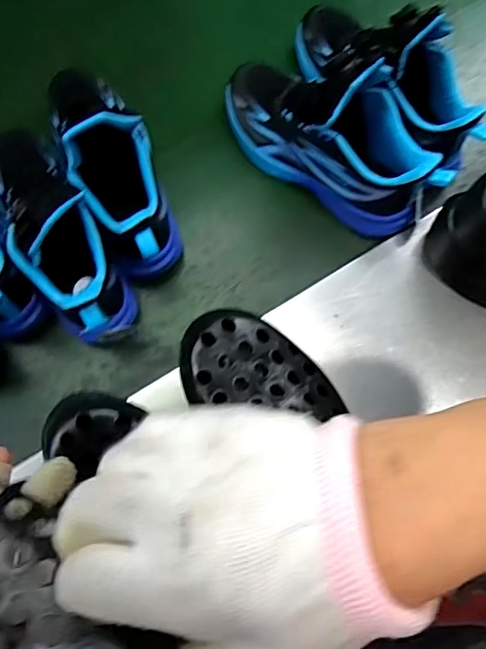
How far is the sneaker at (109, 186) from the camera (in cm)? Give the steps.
Edges: (78, 68), (145, 280)
Actual size across the line of sight ~ 23.5 cm
Size in the image = sqrt((145 - 78)**2 + (280 - 68)**2) = 222 px
Focal length ~ 510 px
Depth = focal length * actual size / size in the image = 510 * 23.5 / 222 = 54.0 cm
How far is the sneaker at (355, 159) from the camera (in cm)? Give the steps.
Edges: (243, 153), (441, 153)
Actual size across the line of sight ~ 21.3 cm
Size in the image = 441 - 243 = 198 px
Depth = focal length * actual size / size in the image = 510 * 21.3 / 198 = 54.9 cm
